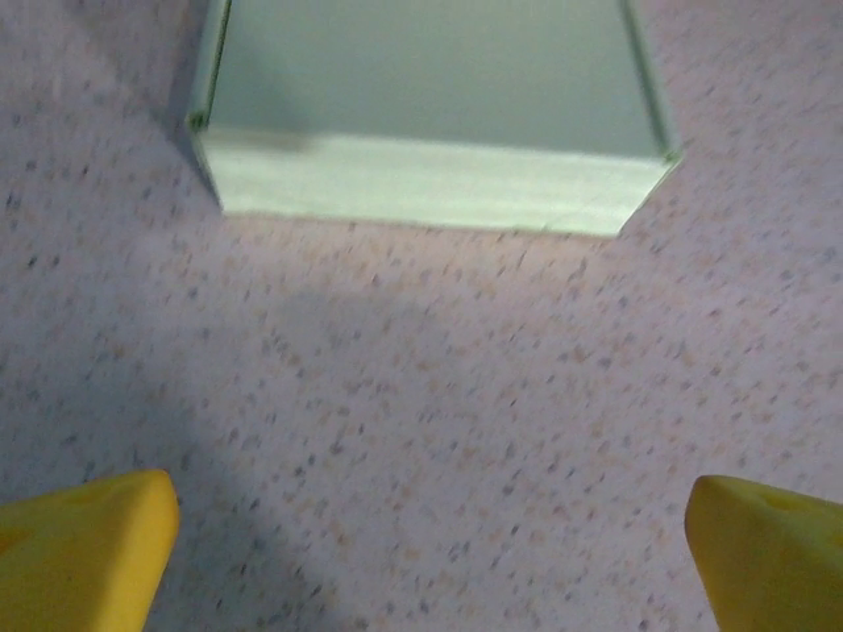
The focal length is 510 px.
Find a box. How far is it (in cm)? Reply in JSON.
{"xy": [507, 115], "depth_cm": 16.2}
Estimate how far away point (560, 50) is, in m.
0.177
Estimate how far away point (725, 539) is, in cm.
8.2
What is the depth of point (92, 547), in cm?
7.3
